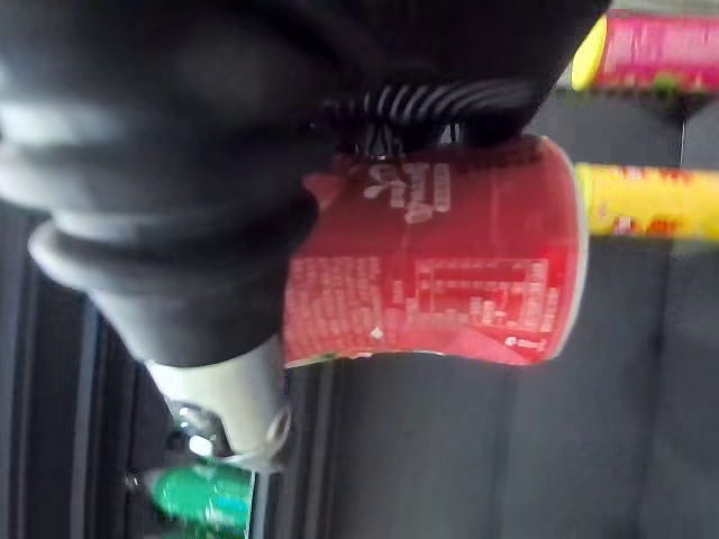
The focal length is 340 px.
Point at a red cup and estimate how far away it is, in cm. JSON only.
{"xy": [447, 249], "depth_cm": 7.9}
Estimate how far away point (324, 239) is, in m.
0.082
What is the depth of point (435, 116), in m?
0.077
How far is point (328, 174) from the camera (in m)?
0.087
